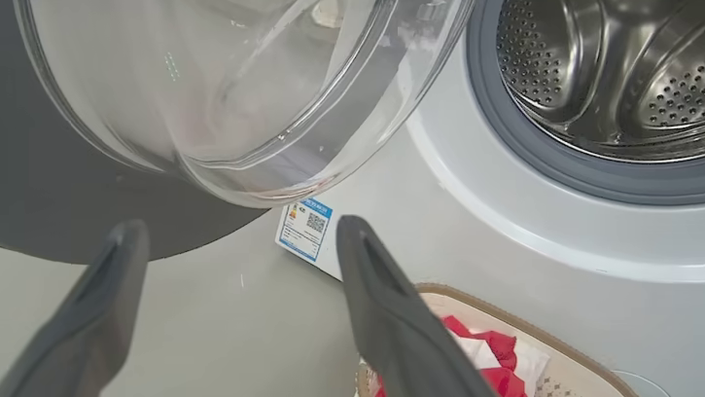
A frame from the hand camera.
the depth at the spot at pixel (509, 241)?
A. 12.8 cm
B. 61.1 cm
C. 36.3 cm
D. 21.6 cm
B.
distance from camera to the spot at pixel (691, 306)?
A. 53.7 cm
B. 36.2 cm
A.
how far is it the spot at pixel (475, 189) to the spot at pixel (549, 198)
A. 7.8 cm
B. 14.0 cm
A.
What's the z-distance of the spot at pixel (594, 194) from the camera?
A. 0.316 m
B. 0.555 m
B.
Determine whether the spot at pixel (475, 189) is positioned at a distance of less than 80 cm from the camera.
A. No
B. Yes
B.
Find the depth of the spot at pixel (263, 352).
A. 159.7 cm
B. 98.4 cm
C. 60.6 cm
C.
